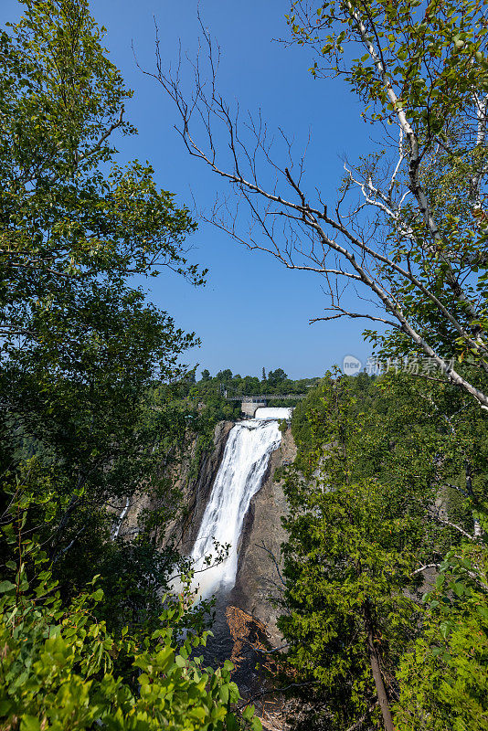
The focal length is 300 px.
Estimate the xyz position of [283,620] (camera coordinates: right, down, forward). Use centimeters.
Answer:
(82, 528, 616)

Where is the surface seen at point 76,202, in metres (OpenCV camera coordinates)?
(-2.67, -2.59, 4.74)

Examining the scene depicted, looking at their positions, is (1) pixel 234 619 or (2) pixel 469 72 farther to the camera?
(1) pixel 234 619

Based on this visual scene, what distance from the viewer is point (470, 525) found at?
37.6ft

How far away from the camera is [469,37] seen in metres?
2.99

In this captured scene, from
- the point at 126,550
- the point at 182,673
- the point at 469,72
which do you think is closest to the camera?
the point at 182,673

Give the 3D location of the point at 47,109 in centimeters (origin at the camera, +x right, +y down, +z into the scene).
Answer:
(-320, -418, 486)

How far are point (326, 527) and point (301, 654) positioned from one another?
225 cm

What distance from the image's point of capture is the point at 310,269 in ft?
12.5

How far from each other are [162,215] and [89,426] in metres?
4.24

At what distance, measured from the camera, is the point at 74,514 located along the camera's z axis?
6.60 meters

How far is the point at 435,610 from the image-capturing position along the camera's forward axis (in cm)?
373

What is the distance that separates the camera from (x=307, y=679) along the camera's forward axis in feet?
20.8

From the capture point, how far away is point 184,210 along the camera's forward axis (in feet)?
18.3

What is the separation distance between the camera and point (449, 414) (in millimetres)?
12375

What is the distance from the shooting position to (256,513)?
87.1 feet

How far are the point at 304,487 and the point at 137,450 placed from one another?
3920 mm

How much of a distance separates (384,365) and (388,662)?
6489 mm

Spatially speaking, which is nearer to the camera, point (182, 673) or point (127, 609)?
point (182, 673)

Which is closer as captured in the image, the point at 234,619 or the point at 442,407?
the point at 442,407

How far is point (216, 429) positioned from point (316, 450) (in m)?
32.4

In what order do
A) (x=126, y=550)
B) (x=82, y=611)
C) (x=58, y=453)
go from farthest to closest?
(x=126, y=550) → (x=58, y=453) → (x=82, y=611)

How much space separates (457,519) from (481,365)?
12057 mm
